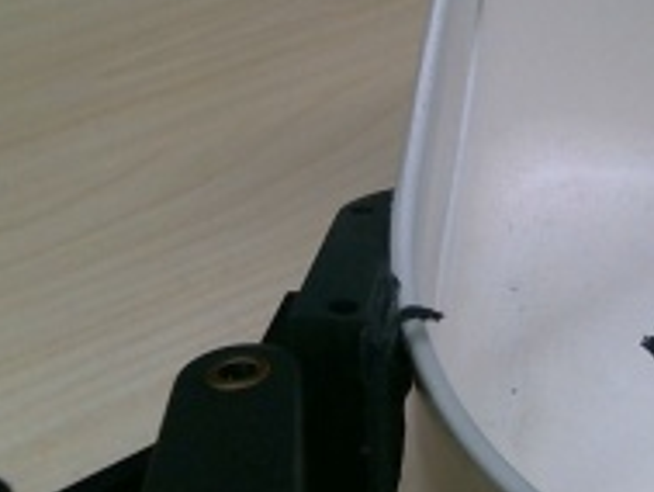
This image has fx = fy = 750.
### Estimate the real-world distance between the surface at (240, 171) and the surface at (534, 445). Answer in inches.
5.5 inches

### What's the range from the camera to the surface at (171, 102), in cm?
30.3 centimeters

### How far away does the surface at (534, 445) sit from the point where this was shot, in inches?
8.3 inches

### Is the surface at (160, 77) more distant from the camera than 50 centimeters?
no

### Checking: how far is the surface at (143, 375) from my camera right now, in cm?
24.0 centimeters

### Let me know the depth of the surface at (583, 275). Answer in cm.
23.7 centimeters

